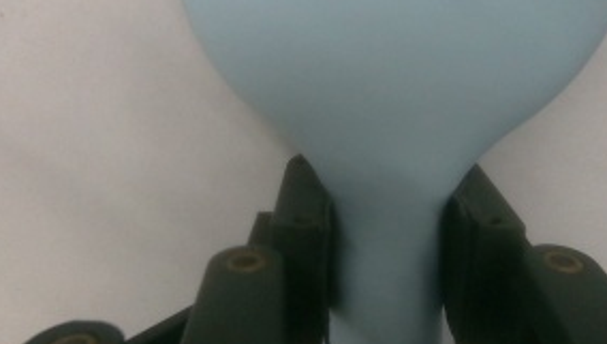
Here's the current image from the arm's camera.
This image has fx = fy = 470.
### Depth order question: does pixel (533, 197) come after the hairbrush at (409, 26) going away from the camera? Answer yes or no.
Yes

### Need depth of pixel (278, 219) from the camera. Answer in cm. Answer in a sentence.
Measured from the camera, pixel (278, 219) is 8 cm away.

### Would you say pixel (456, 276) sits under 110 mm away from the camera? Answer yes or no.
Yes

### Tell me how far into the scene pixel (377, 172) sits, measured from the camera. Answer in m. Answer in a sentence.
Seen from the camera, pixel (377, 172) lies at a depth of 0.08 m.

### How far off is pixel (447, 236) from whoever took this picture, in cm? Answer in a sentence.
Seen from the camera, pixel (447, 236) lies at a depth of 8 cm.

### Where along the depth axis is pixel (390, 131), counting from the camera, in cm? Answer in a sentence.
In this image, the depth of pixel (390, 131) is roughly 8 cm.

